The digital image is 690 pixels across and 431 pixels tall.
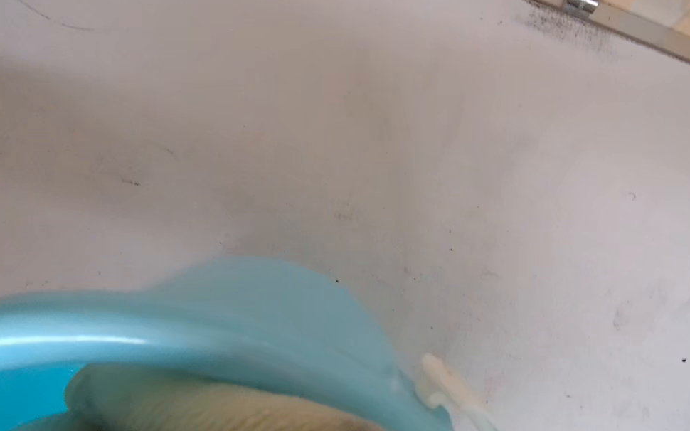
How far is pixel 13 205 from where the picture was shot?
0.36 m

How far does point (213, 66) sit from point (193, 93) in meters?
0.02

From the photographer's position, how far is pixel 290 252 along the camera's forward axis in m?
0.35

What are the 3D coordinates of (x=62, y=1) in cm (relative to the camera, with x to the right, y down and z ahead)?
(-19.5, -13.9, 39.3)

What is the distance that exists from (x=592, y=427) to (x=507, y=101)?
242 mm

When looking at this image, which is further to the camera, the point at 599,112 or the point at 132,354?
the point at 599,112

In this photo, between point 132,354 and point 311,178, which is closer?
point 132,354

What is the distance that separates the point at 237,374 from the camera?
0.332ft

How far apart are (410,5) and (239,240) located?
0.721ft

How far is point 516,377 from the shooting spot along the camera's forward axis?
0.33 metres

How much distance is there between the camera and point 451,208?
1.168 feet

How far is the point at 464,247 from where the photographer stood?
0.35 metres

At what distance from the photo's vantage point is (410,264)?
346mm

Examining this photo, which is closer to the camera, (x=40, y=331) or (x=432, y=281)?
(x=40, y=331)

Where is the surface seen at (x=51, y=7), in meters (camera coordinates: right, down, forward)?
(-0.202, -0.134, 0.391)

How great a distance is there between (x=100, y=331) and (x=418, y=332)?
0.26 m

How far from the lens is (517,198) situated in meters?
0.36

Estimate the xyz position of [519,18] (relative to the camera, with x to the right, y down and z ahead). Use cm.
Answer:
(14.6, -15.0, 39.3)

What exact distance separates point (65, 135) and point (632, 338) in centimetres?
42.9

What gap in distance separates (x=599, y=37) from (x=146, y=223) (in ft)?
1.25

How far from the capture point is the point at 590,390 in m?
0.32
